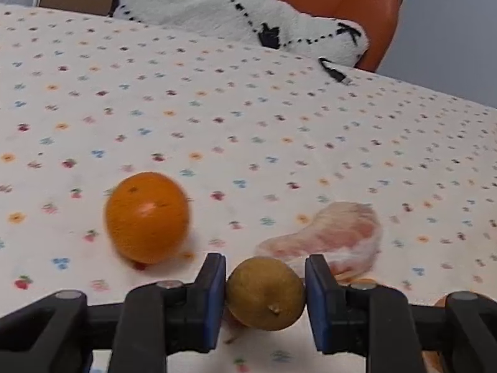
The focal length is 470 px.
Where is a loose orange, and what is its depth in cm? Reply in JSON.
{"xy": [147, 217], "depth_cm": 19.3}
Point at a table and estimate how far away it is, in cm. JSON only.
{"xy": [37, 89], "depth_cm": 29.3}
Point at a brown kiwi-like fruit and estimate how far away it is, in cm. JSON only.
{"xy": [265, 292], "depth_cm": 13.4}
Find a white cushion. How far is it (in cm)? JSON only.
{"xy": [229, 8], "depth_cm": 77.9}
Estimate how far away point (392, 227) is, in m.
0.30
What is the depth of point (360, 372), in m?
0.20
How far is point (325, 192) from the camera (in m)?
0.30
